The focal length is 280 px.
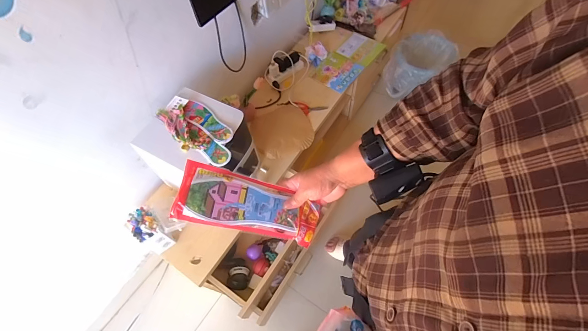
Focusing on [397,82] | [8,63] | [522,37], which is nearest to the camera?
[522,37]

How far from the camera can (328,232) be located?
1247 mm

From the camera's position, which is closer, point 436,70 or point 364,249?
point 364,249

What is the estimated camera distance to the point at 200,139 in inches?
29.94

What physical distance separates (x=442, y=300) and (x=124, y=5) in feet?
2.876

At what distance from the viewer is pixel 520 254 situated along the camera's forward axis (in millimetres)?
169

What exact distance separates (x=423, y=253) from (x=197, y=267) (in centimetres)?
81.8

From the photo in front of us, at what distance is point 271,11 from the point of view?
116.7 cm

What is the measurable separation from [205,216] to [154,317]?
43.15 inches

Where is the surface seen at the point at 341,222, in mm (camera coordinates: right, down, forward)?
(210, 253, 1251)

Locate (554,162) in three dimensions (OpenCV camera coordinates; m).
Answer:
(0.150, -0.002, 0.162)

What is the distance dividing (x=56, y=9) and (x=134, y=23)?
0.174m

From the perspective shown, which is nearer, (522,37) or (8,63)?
(522,37)

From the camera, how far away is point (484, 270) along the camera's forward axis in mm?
186

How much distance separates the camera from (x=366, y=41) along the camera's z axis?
4.366 feet

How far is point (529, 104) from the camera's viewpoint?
17.9 centimetres

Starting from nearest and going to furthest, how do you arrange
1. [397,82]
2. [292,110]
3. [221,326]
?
1. [292,110]
2. [221,326]
3. [397,82]

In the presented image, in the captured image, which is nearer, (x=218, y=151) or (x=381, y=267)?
(x=381, y=267)

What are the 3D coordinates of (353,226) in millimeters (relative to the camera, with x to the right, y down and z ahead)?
(264, 271, 1261)

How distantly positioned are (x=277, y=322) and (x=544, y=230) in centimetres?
138.6

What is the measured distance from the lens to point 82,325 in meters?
1.180

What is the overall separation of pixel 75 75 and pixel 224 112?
36.1 centimetres

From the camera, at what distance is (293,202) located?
457 millimetres
